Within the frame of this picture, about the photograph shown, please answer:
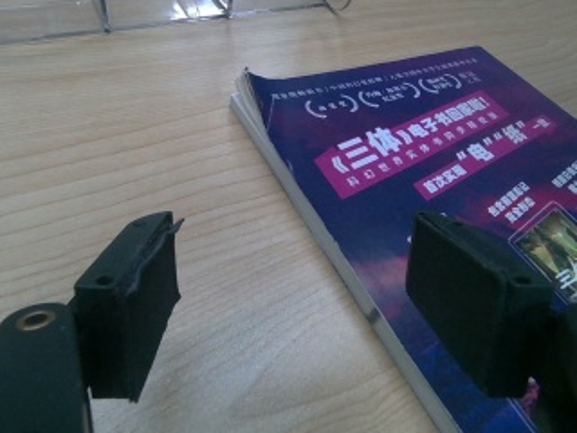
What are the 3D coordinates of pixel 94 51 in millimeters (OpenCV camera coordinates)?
(-112, -95, 215)

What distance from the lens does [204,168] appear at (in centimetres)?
18.1

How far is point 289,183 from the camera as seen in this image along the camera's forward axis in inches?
6.91

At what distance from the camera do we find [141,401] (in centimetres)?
12.1

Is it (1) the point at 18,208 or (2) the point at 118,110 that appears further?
(2) the point at 118,110

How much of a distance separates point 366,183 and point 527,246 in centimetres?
7.3

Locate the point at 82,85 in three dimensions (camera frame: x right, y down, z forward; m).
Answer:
(-0.109, -0.069, 0.197)

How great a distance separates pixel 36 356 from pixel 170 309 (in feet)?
0.115

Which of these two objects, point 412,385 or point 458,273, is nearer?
point 458,273

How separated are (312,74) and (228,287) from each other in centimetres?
13.4

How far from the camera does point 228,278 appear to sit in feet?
0.496

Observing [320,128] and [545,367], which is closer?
[545,367]

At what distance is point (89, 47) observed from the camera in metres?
0.216

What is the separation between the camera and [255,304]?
0.148 metres

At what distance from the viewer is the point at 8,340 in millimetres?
57

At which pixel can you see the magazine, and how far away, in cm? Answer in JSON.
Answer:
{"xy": [448, 170], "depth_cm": 19.5}

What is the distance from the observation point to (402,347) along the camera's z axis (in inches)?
5.47

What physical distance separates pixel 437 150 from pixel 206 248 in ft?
0.411
